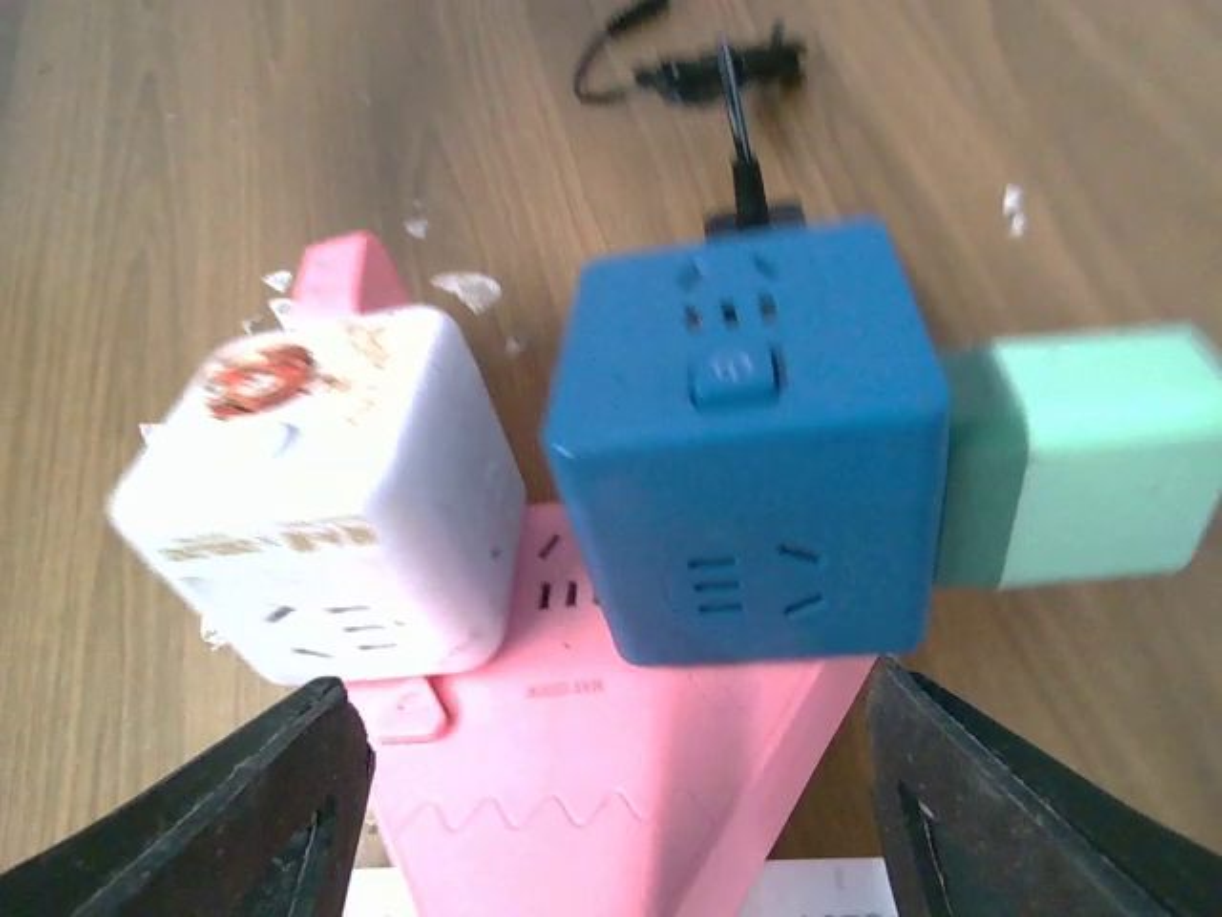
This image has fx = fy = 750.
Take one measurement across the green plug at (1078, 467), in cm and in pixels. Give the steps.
Physical size ≈ 4.2 cm
Edges: (1078, 333), (1078, 579)
Size in the image = 579 − 333 = 246 px
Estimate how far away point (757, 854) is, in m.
0.131
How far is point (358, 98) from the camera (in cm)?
31.8
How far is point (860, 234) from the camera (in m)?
0.137
